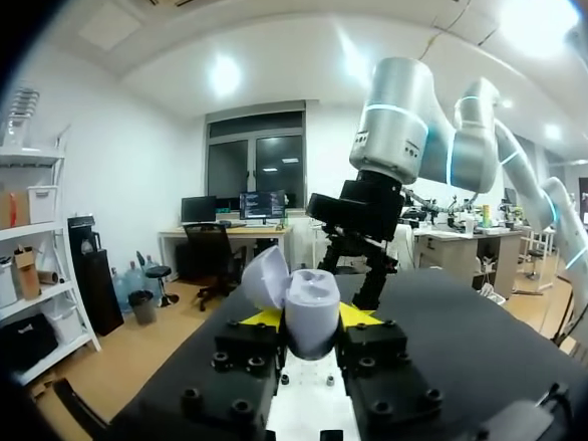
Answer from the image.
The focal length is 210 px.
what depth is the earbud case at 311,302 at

3.3 inches.

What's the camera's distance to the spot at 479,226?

51.5 inches.

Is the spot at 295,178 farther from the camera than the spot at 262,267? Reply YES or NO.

YES.

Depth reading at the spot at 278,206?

97.1 inches.

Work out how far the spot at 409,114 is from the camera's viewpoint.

8.0 inches.

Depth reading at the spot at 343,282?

23.7 inches.

